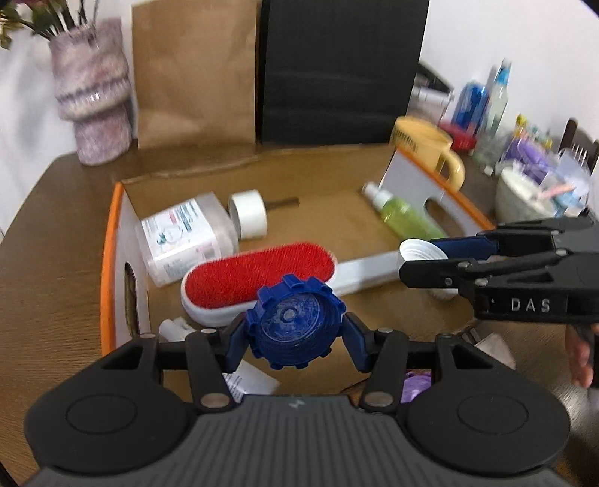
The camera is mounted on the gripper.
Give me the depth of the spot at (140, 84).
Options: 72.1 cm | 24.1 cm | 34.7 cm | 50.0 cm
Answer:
34.7 cm
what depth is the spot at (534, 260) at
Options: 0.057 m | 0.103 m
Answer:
0.103 m
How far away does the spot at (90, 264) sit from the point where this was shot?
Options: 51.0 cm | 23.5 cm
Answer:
23.5 cm
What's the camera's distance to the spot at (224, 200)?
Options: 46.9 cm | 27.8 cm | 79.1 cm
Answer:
27.8 cm
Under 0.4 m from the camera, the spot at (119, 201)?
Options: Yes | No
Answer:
Yes
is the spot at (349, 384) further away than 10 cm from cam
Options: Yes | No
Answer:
Yes
